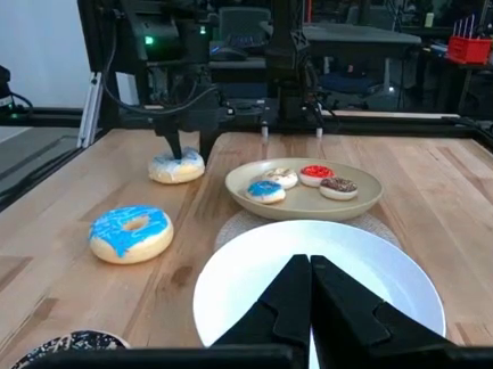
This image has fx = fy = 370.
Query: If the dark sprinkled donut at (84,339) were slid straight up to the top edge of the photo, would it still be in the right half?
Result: no
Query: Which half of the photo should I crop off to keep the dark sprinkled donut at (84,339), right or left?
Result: right
